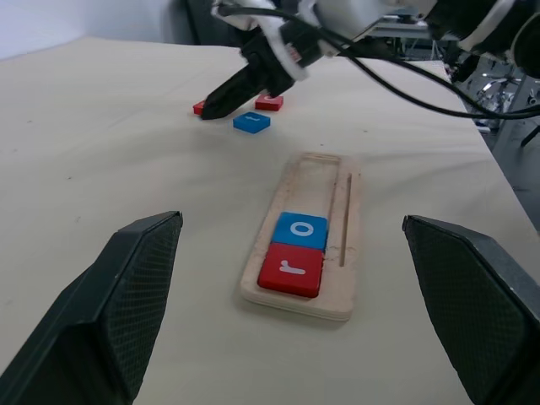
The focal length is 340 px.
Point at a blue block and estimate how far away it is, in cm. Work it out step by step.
Pixel: (297, 229)
Edge pixels: (276, 226), (326, 234)
Apparent size = sqrt((326 - 276)^2 + (234 - 226)^2) = 51 px
Actual size: about 3.3 cm
Depth = focal length * actual size / apparent size = 340 * 3.3 / 51 = 22.0 cm
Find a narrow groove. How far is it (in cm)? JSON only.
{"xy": [349, 179], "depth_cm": 28.8}
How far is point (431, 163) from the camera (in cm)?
32.1
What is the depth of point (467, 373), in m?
0.071
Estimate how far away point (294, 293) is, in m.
0.183
